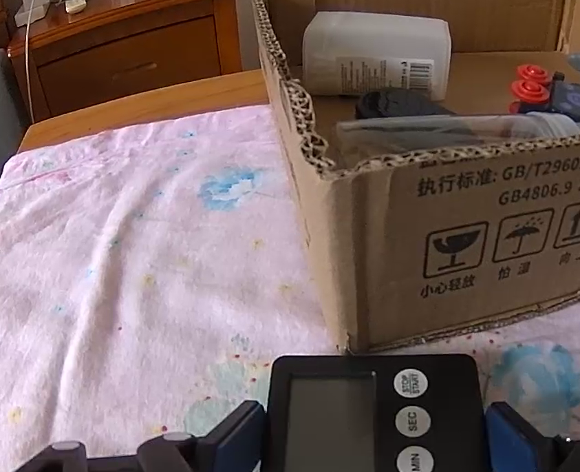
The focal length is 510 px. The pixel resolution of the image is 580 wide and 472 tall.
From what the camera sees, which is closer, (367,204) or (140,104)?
(367,204)

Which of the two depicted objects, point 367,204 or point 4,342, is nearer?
point 367,204

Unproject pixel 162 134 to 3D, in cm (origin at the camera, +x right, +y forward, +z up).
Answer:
(-8.3, 31.9, 6.6)

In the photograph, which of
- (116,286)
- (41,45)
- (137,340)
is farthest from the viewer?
(41,45)

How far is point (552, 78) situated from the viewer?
24.1 cm

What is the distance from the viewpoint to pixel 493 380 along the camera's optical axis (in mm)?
161

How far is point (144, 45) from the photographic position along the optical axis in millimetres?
969

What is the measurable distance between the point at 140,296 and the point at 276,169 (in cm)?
10.3

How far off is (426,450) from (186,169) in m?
0.206

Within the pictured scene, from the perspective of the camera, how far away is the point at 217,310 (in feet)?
0.666

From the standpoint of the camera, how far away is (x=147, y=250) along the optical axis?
23.6cm

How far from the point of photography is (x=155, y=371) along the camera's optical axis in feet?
0.599

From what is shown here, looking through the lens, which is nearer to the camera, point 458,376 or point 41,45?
point 458,376

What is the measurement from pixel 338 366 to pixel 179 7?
3.174 ft

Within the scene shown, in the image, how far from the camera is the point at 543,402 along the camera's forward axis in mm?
151

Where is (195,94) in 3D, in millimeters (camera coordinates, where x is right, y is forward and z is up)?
(-72, 369, 105)

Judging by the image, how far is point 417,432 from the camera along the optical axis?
0.135 meters

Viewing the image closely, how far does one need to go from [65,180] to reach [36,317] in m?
0.113

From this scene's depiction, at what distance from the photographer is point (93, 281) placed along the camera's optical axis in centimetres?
22.4

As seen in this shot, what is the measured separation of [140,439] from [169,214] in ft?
0.403

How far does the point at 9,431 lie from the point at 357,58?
25.1 centimetres

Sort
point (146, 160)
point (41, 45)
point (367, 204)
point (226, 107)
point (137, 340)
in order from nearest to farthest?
point (367, 204) < point (137, 340) < point (146, 160) < point (226, 107) < point (41, 45)

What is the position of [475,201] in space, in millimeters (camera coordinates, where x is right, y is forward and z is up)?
(52, 138, 10)
